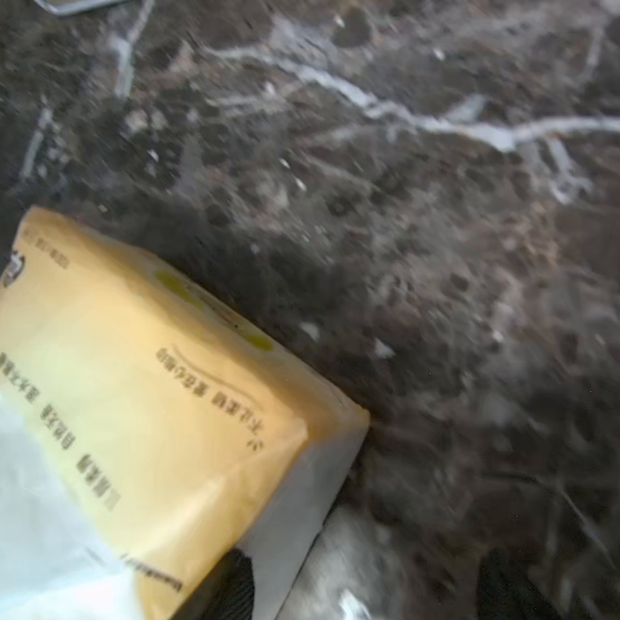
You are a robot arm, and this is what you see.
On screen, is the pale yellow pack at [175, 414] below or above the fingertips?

above

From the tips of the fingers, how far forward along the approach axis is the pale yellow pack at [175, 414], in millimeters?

14

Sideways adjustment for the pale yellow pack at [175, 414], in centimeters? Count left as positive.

4.7

